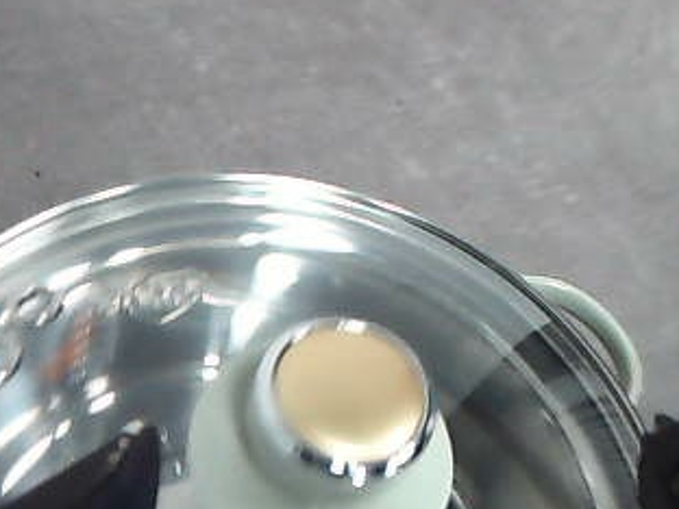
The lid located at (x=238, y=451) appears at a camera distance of 252 mm.
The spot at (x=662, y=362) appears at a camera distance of 531 mm.
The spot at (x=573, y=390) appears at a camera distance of 345 mm.
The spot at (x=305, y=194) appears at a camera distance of 355 mm.
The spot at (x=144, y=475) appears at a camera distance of 125 mm.
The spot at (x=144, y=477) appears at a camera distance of 125 mm.
